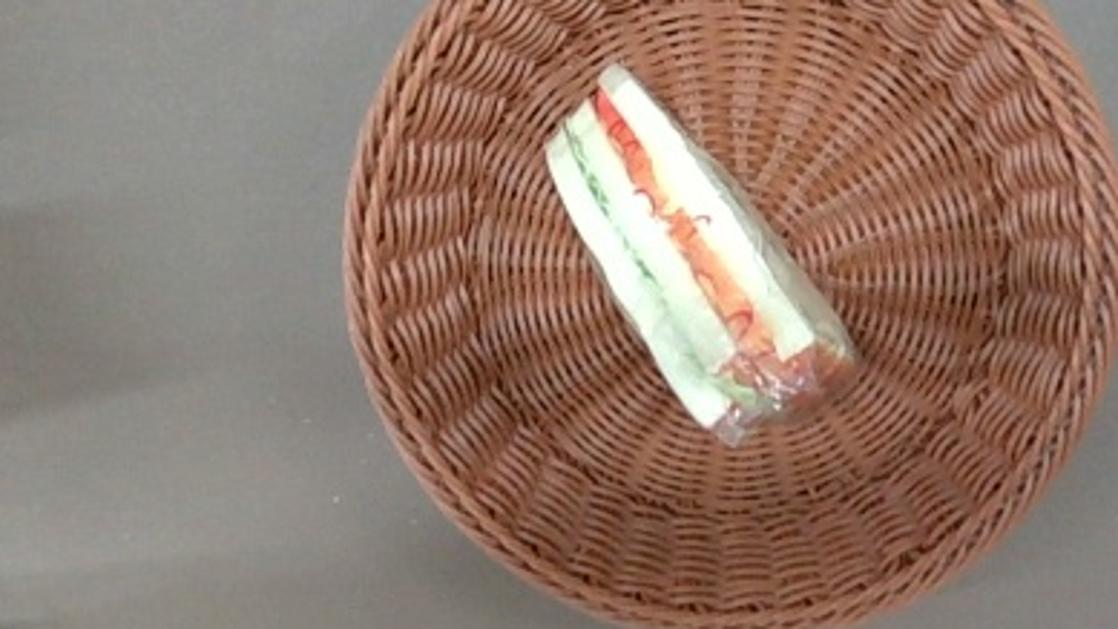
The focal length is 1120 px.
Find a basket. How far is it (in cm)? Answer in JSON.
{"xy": [932, 234], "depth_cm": 44.5}
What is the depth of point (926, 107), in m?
0.434
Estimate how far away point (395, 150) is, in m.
0.406
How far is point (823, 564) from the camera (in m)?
0.470
